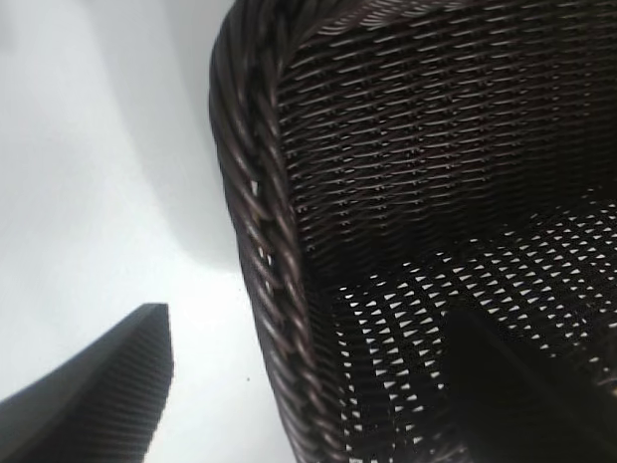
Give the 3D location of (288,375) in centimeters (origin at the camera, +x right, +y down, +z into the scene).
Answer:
(-0.6, 4.3, 15.7)

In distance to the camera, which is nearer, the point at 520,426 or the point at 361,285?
the point at 520,426

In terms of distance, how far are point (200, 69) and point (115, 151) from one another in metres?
0.049

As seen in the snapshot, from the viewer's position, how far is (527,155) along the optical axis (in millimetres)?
283

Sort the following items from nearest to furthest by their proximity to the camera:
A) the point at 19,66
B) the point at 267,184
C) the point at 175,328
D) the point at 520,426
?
the point at 520,426 → the point at 267,184 → the point at 19,66 → the point at 175,328

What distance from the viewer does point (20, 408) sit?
7.4cm

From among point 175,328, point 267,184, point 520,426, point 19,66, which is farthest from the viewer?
point 175,328

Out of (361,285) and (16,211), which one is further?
(361,285)

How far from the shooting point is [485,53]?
0.821ft

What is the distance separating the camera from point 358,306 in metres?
0.268

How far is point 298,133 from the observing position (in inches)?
9.23

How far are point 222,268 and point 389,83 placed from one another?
11.8cm

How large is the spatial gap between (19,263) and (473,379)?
0.635ft

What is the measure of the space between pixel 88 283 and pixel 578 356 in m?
0.225

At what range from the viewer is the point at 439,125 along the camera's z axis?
0.257 m

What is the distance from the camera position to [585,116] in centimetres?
28.7

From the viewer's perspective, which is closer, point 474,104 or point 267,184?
point 267,184

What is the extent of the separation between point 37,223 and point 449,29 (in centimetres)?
20.3

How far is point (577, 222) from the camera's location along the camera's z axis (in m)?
0.314

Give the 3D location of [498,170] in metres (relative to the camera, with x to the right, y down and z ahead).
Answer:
(0.103, -0.033, 0.279)

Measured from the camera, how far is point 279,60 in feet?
0.398

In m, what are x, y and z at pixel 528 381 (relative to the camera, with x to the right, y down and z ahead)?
(0.037, 0.025, 0.088)

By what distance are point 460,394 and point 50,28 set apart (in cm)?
18.7
